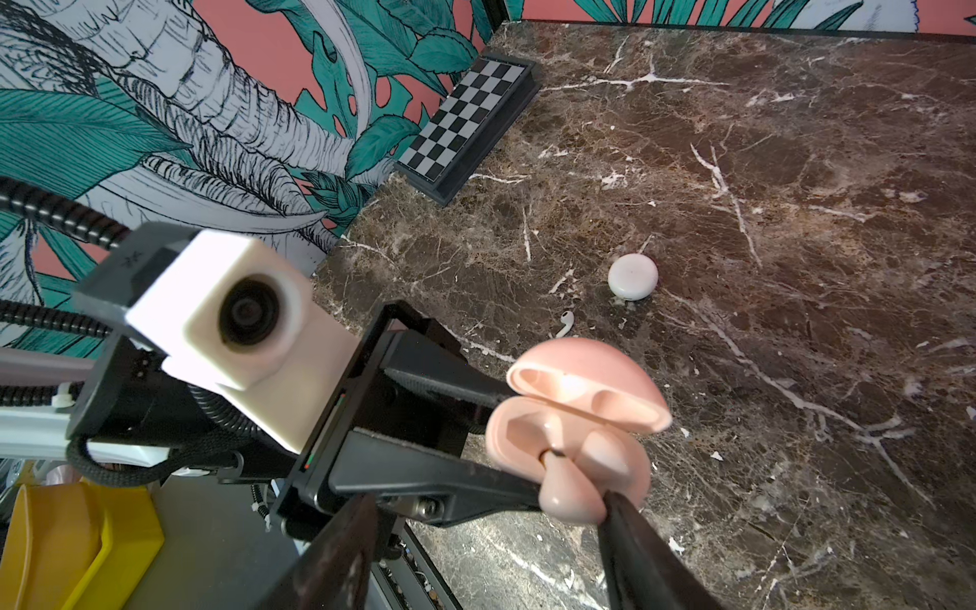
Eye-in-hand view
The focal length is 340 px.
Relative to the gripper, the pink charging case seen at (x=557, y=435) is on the right.
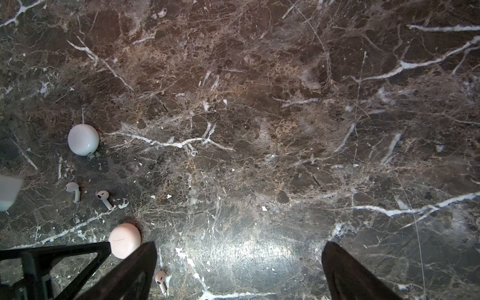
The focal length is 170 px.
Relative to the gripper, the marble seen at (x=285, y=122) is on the right.
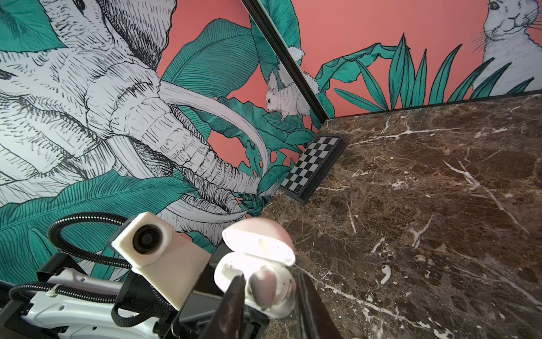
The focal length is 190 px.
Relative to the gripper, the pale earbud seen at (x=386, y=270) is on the right.
